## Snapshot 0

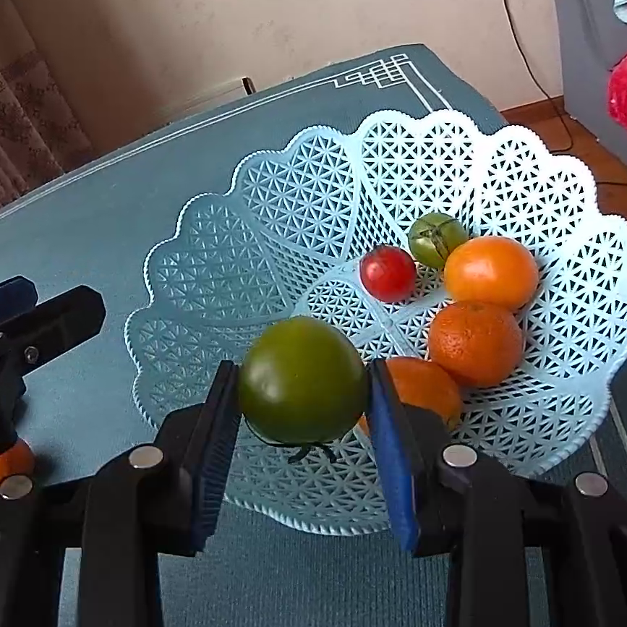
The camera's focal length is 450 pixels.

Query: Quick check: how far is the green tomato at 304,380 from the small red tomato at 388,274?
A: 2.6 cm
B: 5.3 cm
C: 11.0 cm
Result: C
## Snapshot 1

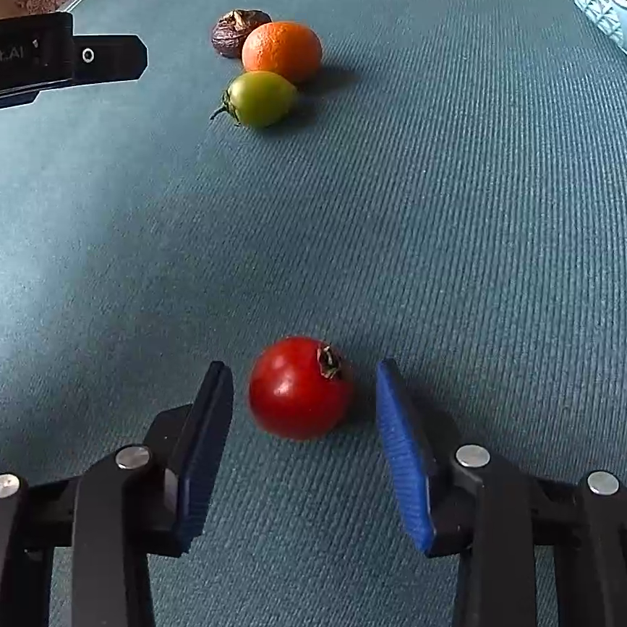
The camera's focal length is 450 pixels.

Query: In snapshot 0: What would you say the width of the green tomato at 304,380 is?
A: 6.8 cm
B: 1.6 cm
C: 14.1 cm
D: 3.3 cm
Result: D
